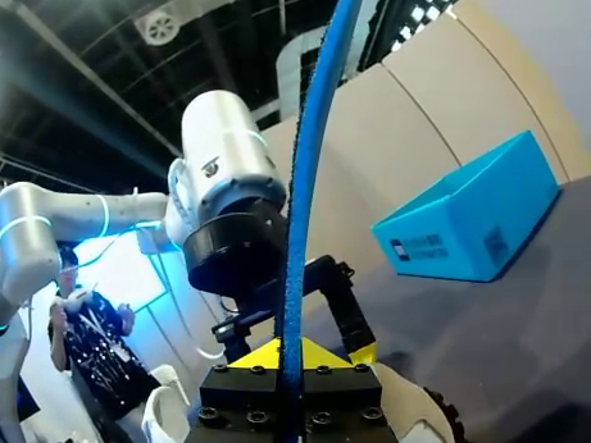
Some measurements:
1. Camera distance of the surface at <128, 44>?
It's about 304.0 cm away.
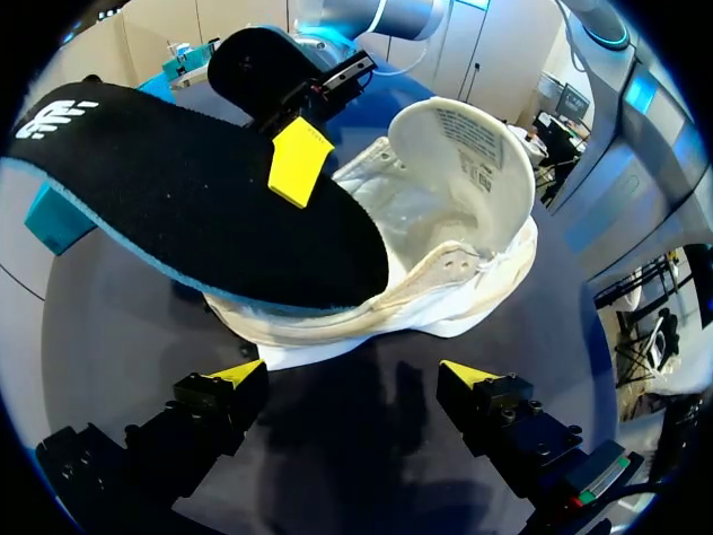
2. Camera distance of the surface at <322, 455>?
It's about 14.1 cm away.
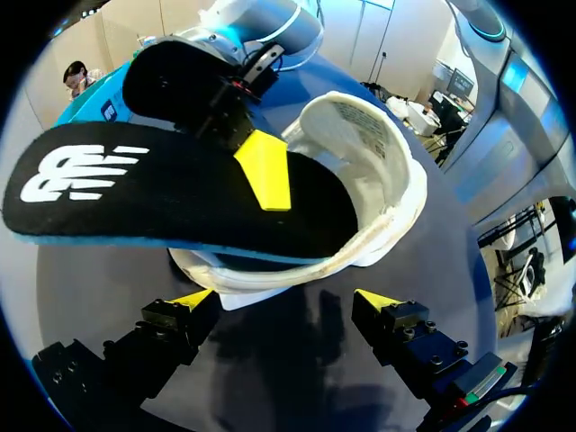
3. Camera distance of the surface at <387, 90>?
It's about 175.9 cm away.
